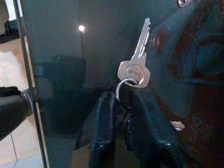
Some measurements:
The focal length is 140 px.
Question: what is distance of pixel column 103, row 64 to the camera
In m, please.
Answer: 0.108 m

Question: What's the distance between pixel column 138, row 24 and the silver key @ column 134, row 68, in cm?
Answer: 3.5 cm

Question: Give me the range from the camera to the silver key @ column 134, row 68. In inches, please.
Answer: 3.9 in

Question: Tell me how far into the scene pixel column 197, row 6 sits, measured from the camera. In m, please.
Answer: 0.112 m

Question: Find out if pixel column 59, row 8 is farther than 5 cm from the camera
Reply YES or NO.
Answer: YES

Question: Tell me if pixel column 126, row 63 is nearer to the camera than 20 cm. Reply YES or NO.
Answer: YES

